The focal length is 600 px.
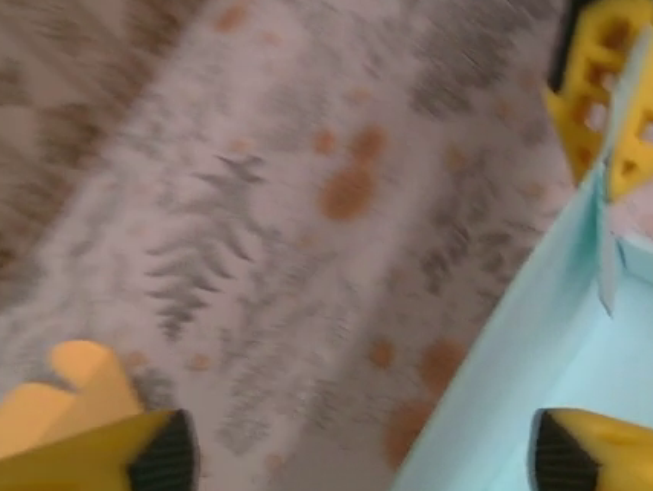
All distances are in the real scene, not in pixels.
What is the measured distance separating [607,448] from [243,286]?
36.3 cm

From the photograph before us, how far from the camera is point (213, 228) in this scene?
46.2 centimetres

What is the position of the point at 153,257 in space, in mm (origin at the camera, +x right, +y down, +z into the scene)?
(-136, 9, 478)

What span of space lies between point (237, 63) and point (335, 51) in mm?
102

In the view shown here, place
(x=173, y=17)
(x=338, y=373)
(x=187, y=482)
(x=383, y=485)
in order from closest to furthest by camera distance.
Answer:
(x=187, y=482) → (x=383, y=485) → (x=338, y=373) → (x=173, y=17)

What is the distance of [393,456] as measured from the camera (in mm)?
327

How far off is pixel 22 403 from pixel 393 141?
32.8cm

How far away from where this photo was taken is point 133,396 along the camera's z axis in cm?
41.0

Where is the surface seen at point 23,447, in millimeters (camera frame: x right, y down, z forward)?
(-219, 146, 444)

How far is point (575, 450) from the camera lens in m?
0.077

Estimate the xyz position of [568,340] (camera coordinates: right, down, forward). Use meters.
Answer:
(0.116, 0.045, 0.283)

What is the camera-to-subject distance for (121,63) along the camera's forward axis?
0.587 metres

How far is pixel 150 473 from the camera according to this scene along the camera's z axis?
81 mm

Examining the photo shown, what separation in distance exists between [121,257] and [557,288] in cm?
38.1

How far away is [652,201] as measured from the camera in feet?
1.058

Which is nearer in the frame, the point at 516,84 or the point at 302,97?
the point at 516,84

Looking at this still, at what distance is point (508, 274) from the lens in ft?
1.124

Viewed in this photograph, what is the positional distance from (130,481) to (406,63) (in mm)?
420

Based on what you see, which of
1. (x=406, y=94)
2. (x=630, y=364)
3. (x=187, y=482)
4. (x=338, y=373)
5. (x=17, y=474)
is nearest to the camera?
(x=17, y=474)

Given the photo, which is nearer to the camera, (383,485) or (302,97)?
(383,485)

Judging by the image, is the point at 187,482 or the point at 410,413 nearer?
the point at 187,482

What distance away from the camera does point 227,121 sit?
511 millimetres

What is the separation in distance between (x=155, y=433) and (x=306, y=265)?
0.326m
